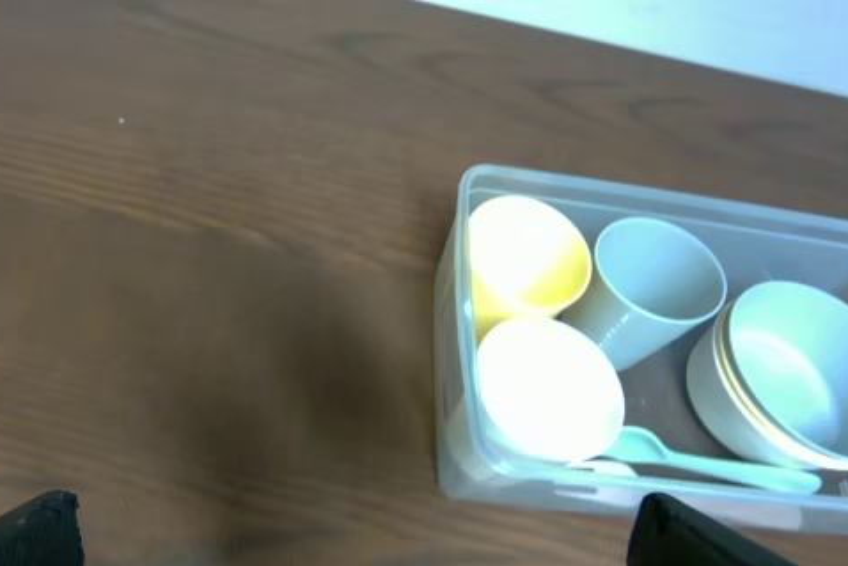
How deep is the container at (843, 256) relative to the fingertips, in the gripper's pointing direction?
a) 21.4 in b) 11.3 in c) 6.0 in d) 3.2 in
b
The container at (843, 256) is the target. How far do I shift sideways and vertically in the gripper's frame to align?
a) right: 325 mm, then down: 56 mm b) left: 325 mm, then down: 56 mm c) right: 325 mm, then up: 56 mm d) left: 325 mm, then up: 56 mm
a
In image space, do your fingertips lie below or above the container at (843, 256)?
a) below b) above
a
